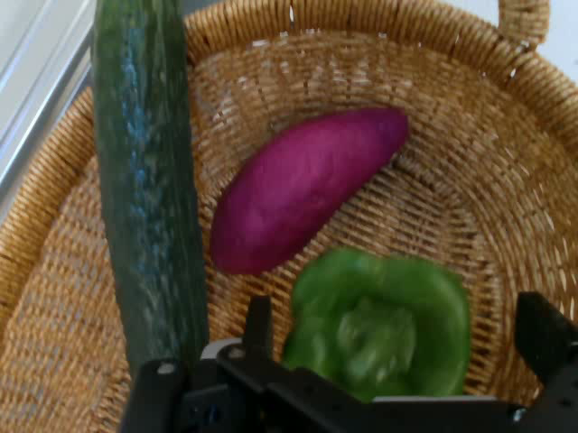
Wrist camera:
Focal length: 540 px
Question: Give the pixel coordinates of the cucumber.
Answer: <144, 198>

Question: Locate the green pepper with one point.
Answer: <379, 325>

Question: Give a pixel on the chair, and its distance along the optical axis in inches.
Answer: I'd need a view that shows the chair, and this one doesn't.

